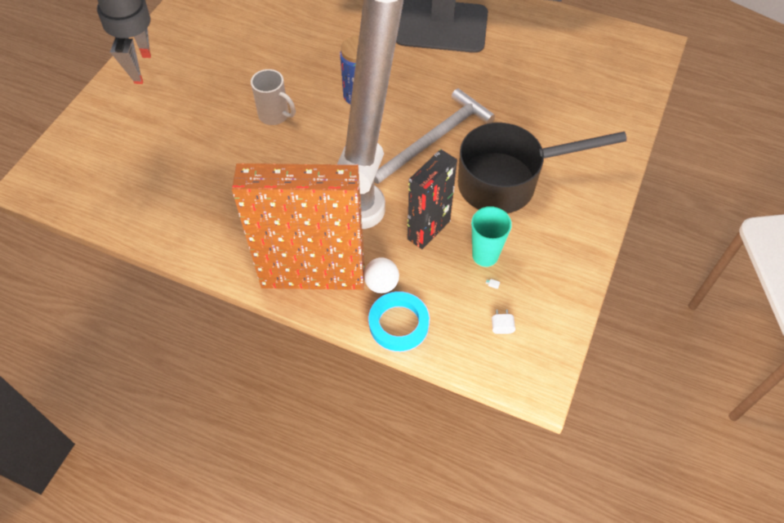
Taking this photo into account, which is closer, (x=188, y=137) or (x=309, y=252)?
(x=309, y=252)

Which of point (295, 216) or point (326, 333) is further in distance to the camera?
point (326, 333)

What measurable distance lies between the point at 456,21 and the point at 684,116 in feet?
4.70

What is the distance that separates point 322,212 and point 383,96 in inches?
8.54

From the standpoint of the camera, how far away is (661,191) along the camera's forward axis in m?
2.70

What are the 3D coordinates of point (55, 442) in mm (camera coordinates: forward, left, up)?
(2100, 944, -507)

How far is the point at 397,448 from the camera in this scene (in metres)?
2.20

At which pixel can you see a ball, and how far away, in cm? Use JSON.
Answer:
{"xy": [381, 274], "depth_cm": 139.7}

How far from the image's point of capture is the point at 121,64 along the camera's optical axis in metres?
1.30

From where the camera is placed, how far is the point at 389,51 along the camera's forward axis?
1146mm

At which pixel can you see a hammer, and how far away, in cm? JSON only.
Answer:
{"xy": [437, 133], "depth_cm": 163.5}

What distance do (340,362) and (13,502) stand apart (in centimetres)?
100.5

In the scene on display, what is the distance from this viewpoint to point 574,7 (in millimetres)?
1888

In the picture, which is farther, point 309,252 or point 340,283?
point 340,283

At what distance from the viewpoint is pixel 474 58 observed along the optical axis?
1.79 meters

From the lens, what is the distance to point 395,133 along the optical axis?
5.464 feet

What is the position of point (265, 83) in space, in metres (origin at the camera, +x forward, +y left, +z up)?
(1.659, 0.280, 0.394)

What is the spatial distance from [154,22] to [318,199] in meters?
0.94

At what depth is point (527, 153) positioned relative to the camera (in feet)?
5.20
